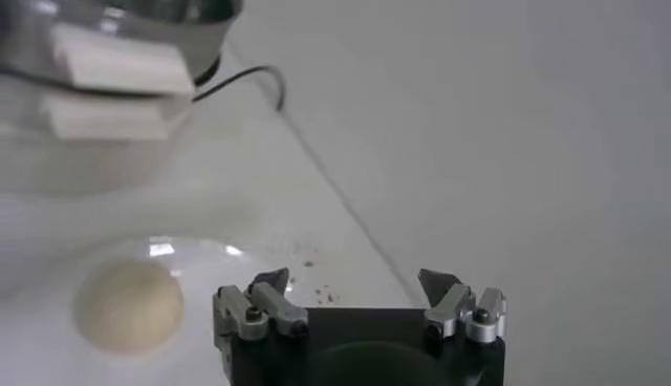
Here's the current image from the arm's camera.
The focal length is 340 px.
- Along the viewing direction, how far away is pixel (641, 369)? Tell me briefly.
- Close to 37.6 cm.
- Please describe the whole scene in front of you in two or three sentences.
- My open gripper is at the bottom of the view, above a white surface with a few dark crumbs on it. To the left, a pale, round item sits on a shiny white plate, and above that are a blurry metallic container, some white blocky shapes and a dark cable. The right side is mostly a plain grey-white area.
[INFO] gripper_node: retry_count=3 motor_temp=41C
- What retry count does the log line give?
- The log line gives a retry count of 3.
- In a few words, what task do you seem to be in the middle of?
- Possibly handling food, but it's unclear
- Pixel (117, 312) or the plate at pixel (211, 257): which one is nearer the camera? Answer in a sentence.
- That's pixel (117, 312).
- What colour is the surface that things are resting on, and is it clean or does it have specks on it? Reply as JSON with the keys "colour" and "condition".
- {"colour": "white", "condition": "has specks on it"}
